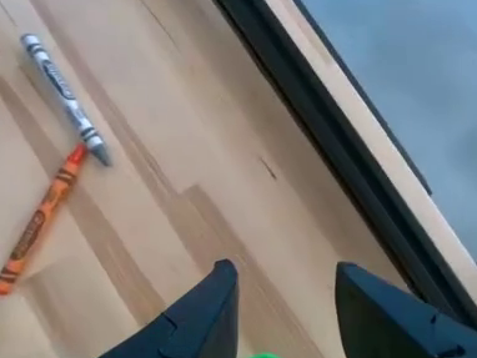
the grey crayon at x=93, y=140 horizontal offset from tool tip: left by 10.3 centimeters
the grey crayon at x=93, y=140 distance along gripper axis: 13.3 centimeters
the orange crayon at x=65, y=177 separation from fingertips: 16.8 centimeters
